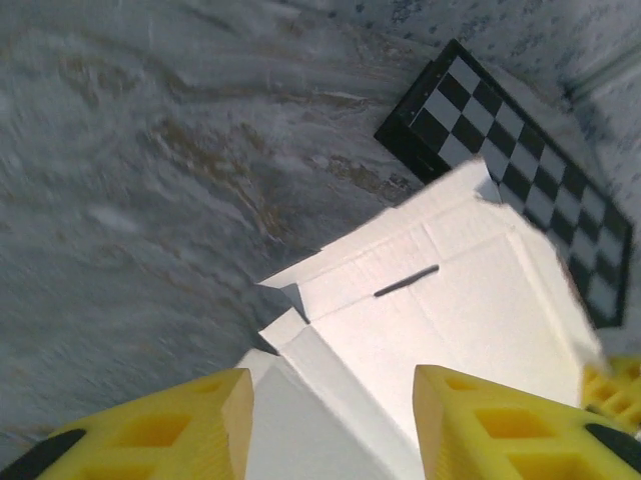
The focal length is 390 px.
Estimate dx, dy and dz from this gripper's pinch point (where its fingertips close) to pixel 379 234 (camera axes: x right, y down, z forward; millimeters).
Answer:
(29, -39, 133)

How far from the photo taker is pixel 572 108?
28.18 inches

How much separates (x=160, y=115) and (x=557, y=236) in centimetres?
43.1

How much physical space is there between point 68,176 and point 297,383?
0.725 ft

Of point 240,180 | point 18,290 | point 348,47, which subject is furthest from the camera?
point 348,47

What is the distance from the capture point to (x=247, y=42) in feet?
1.269

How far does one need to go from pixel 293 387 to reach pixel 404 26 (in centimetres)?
45.9

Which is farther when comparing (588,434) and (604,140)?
(604,140)

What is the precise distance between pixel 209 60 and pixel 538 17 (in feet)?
1.515

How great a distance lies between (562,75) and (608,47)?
0.234 feet

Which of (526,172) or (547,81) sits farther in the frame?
(547,81)

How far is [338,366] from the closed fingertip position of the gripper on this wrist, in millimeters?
206

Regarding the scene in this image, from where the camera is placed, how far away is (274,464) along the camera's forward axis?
26.7 centimetres

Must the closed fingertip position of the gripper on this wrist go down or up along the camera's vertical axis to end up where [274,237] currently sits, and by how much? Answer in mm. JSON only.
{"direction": "up", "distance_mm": 38}

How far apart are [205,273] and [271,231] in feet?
0.217

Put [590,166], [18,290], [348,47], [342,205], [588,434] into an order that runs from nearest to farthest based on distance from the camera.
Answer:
1. [588,434]
2. [18,290]
3. [342,205]
4. [348,47]
5. [590,166]

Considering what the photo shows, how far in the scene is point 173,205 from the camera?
0.301m

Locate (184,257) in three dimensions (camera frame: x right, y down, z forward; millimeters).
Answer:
(-105, 13, 292)

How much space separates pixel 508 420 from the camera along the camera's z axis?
71 millimetres

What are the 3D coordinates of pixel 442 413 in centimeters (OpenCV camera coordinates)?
(2.1, 3.2, 7.1)

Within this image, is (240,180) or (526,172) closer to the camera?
(240,180)

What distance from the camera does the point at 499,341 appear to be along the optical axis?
0.248 metres

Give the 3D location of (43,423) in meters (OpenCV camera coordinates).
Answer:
(-0.163, 0.106, 0.225)

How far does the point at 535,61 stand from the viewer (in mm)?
630

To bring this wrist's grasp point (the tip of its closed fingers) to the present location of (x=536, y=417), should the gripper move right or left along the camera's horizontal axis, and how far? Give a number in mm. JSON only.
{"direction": "right", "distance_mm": 35}

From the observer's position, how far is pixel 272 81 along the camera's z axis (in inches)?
15.17

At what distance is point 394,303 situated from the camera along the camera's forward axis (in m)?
0.253
